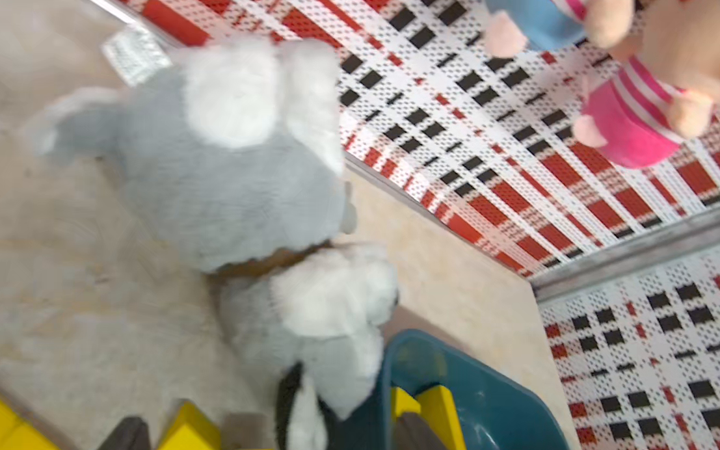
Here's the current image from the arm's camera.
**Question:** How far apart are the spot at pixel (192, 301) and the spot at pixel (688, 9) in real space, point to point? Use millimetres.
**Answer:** Looks like 413 millimetres.

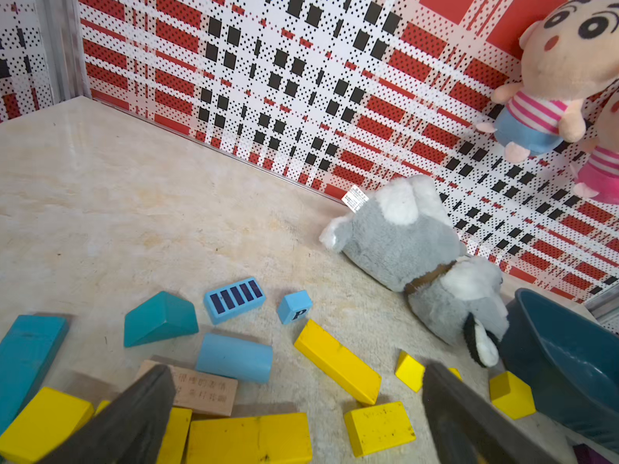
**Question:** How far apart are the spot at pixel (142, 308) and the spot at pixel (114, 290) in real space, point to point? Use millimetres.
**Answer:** Looks like 41 millimetres.

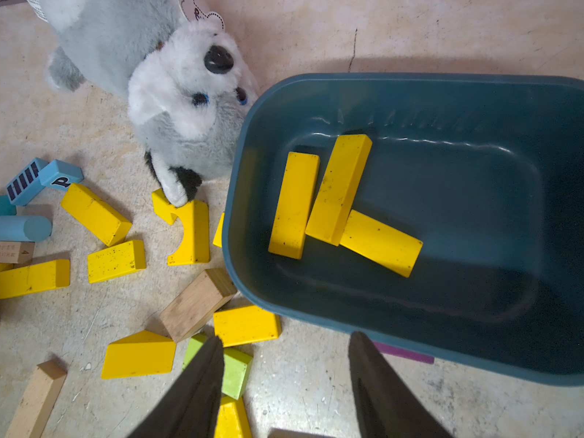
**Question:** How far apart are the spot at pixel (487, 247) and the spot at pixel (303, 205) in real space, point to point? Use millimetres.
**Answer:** Looks like 150 millimetres.

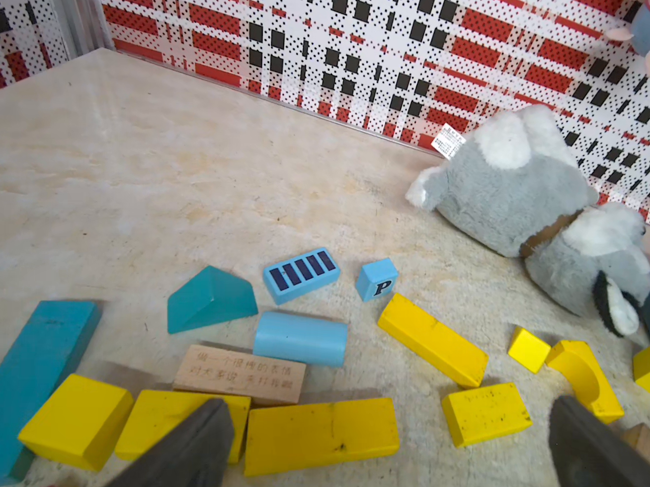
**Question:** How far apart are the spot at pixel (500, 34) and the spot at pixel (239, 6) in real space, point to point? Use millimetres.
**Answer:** Looks like 361 millimetres.

